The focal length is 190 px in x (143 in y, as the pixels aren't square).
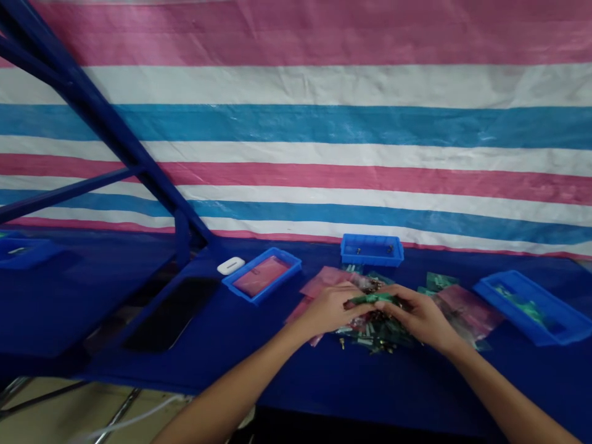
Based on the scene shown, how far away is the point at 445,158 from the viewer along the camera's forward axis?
332 millimetres

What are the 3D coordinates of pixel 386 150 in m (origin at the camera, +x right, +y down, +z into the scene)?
(0.176, -0.184, 0.355)

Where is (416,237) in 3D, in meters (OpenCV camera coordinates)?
(0.326, 0.054, 0.474)

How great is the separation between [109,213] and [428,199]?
3.184ft

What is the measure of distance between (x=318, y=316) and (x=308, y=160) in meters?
0.382

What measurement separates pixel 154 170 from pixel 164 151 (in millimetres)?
55

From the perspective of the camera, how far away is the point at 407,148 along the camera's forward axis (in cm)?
33.9

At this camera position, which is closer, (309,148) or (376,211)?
(309,148)

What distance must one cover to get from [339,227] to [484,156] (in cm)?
37.3

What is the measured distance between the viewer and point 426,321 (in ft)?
0.824

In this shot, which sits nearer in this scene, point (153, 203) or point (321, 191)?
point (321, 191)

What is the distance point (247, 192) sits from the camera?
0.503 metres

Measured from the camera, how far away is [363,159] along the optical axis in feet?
1.251

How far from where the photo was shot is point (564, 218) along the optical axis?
1.062ft

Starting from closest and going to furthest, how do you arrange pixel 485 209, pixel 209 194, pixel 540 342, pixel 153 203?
pixel 540 342
pixel 485 209
pixel 209 194
pixel 153 203

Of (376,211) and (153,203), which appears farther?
(153,203)

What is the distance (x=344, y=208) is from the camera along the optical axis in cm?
49.3

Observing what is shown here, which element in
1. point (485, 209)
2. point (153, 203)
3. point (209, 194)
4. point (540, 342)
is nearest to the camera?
point (540, 342)

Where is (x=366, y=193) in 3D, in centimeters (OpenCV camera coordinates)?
(16.8, -9.0, 44.0)

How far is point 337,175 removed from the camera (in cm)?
42.4

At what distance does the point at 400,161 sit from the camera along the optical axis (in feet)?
1.192

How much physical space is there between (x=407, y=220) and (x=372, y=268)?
0.612 ft

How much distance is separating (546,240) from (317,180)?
56.5cm
